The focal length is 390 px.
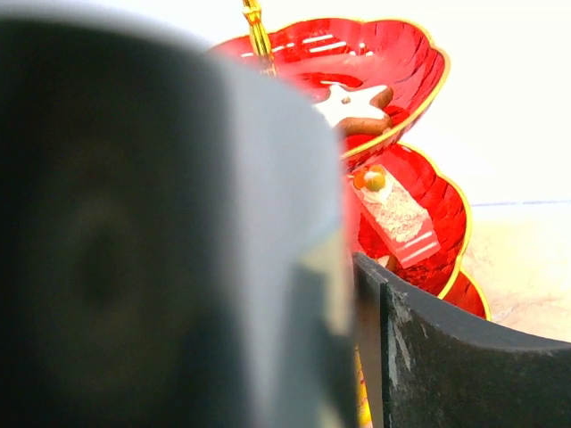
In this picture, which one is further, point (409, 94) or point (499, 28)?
point (499, 28)

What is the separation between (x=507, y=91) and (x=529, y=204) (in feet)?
0.401

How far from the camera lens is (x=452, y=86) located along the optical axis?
1.181 ft

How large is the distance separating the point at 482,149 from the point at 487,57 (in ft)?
0.300

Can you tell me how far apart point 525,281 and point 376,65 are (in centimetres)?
25.2

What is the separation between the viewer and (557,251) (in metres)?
0.355

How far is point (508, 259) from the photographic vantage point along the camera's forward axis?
0.362 metres

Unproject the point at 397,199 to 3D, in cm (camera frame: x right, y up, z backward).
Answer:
(7.0, 0.9, -24.6)

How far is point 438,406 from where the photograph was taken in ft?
0.217

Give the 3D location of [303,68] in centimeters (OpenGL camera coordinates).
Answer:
(1.0, 8.1, -21.8)

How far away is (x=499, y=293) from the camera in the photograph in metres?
0.340

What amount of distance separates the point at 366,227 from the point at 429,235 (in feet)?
0.123

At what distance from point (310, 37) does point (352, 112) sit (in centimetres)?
7.7

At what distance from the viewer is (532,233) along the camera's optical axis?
37.6 cm

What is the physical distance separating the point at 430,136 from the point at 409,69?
226 millimetres

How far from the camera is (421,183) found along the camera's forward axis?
256 mm

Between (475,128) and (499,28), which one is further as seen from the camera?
(475,128)

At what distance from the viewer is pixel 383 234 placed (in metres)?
0.244

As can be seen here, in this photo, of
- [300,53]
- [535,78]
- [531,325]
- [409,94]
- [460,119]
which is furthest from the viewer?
[460,119]

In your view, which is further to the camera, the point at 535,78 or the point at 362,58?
the point at 535,78

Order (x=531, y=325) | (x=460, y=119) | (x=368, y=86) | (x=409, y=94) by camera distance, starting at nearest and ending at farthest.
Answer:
1. (x=409, y=94)
2. (x=368, y=86)
3. (x=531, y=325)
4. (x=460, y=119)

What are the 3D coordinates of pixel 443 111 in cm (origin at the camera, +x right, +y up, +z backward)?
(15.1, 9.7, -37.7)

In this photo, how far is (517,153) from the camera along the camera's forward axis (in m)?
0.388
